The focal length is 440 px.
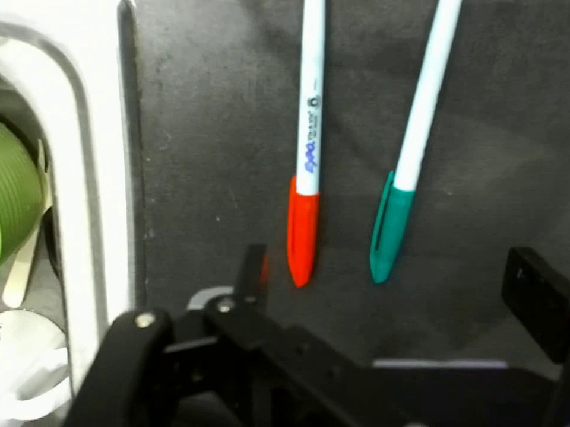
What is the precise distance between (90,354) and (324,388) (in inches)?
9.23

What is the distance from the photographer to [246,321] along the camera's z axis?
0.353 ft

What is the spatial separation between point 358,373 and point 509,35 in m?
0.164

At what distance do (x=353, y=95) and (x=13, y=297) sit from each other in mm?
376

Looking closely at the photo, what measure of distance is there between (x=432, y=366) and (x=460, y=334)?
0.533 ft

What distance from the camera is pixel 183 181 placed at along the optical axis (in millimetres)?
222

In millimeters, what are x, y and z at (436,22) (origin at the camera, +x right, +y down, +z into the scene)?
(62, -78, 174)

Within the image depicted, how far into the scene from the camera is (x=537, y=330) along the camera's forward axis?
136 millimetres

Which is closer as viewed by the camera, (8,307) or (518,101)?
(518,101)

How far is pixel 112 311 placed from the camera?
0.841 ft

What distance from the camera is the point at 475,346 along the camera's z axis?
0.788 ft

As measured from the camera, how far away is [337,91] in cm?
19.6

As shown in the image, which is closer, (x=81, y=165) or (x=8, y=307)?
(x=81, y=165)

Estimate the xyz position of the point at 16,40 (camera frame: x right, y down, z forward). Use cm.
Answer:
(-12.0, -7.7, 20.1)

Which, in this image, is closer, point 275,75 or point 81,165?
point 275,75

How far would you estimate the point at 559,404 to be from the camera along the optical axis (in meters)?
0.071

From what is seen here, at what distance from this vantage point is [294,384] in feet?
0.271

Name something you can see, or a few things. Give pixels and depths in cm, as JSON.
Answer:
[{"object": "red-capped marker", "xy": [310, 119], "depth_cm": 19.2}, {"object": "green-capped marker", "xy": [420, 127], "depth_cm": 18.7}, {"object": "sink", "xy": [100, 178], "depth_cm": 22.5}]
